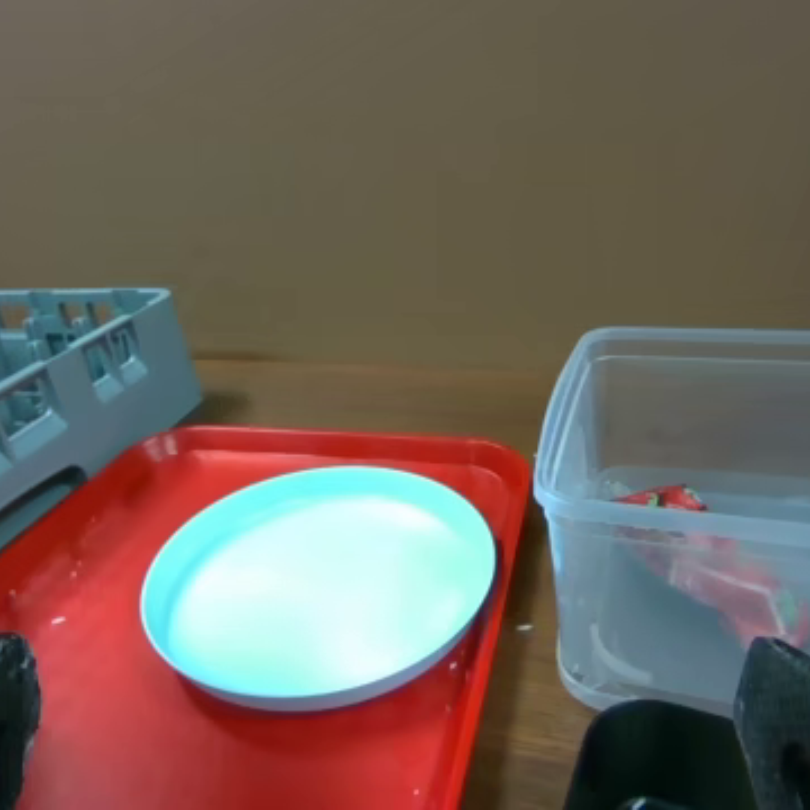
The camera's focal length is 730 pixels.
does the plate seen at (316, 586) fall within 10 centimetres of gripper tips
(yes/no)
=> no
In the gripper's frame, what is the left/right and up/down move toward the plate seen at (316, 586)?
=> left: 4.0 centimetres / down: 18.2 centimetres
